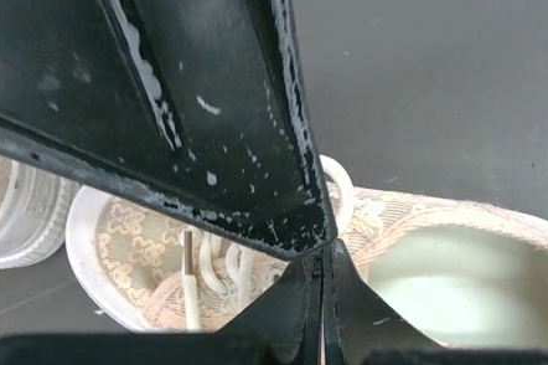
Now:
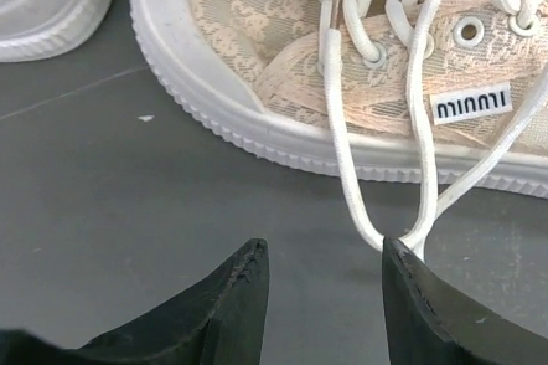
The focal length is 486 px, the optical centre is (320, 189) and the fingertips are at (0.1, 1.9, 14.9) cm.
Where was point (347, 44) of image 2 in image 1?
[203, 283]
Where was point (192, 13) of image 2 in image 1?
[99, 255]
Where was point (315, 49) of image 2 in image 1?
[182, 284]
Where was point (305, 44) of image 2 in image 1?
[176, 279]
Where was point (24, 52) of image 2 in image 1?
[11, 264]
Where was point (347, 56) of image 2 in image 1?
[205, 291]
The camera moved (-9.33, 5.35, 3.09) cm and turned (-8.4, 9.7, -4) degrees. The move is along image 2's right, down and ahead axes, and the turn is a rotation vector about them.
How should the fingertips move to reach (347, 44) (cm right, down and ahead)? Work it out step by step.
Match in image 1: (203, 283)
Lens distortion: small
With the camera's turn undone = (203, 283) rotated by (8.4, -9.7, 4) degrees = (110, 202)
Shift in x = 110 − 347 = -237 px
Pixels from centre = 110 − 320 = -210 px
Depth = (focal length × move right − pixels from centre × move ahead) ÷ shift = (486 × (-9.33) − (-210) × 3.09) ÷ (-237) = (-4534.38 − (-648.9)) ÷ (-237) = -3885.48 ÷ (-237) = 16.4 cm
Right of the camera = (x − centre x) × depth ÷ focal length = (347 − 320) × 16.4 ÷ 486 = 0.9 cm
Down from the camera = (y − centre y) × depth ÷ focal length = (44 − 189) × 16.4 ÷ 486 = -4.9 cm
Offset = (right, down, depth) − fingertips = (0.9, -4.9, 16.4) − (0.1, 1.9, 14.9) = (0.8, -6.8, 1.5) cm
If I closed now, would that point be between the fingertips? no
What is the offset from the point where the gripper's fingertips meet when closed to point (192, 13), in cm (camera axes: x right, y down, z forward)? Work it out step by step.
Match in image 1: (99, 255)
Lens distortion: small
With the camera's turn undone = (99, 255) rotated by (8.4, -9.7, 4) degrees = (-10, 166)
Shift in x = -10 − 192 = -202 px
Pixels from centre = -10 − 320 = -330 px
Depth = (focal length × move right − pixels from centre × move ahead) ÷ shift = (486 × (-9.33) − (-330) × 3.09) ÷ (-202) = (-4534.38 − (-1019.7)) ÷ (-202) = -3514.68 ÷ (-202) = 17.4 cm
Right of the camera = (x − centre x) × depth ÷ focal length = (192 − 320) × 17.4 ÷ 486 = -4.6 cm
Down from the camera = (y − centre y) × depth ÷ focal length = (13 − 189) × 17.4 ÷ 486 = -6.3 cm
Offset = (right, down, depth) − fingertips = (-4.6, -6.3, 17.4) − (0.1, 1.9, 14.9) = (-4.7, -8.2, 2.5) cm
If I closed now, would that point be between the fingertips? no
